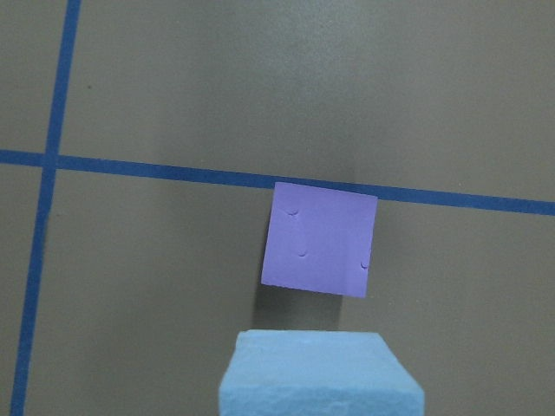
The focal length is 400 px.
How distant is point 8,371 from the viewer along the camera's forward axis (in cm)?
23.5

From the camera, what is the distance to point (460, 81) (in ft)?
0.77

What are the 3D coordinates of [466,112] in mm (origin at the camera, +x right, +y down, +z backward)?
(111, -56, -235)

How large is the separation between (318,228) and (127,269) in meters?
0.12

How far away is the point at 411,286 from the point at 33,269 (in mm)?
223

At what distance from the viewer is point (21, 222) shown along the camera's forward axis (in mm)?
233

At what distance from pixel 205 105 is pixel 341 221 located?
0.11 m

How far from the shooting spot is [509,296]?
9.40 inches

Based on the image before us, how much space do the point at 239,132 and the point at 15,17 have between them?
0.479ft

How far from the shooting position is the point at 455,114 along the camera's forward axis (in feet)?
0.77

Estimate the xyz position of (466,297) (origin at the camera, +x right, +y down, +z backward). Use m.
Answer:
(0.113, 0.054, -0.238)

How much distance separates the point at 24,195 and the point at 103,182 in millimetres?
47

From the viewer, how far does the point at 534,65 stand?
23.6 cm

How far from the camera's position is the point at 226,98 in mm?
232

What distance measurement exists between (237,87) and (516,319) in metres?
0.22

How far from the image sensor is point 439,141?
23.5 centimetres

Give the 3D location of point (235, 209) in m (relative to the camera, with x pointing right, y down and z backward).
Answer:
(-0.025, 0.002, -0.234)

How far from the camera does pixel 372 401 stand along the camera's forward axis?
114mm
